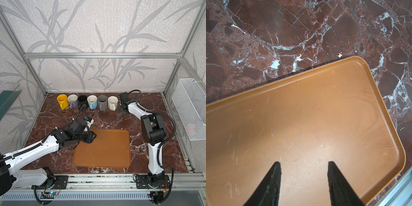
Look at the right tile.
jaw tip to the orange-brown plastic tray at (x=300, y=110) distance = 13.7 cm
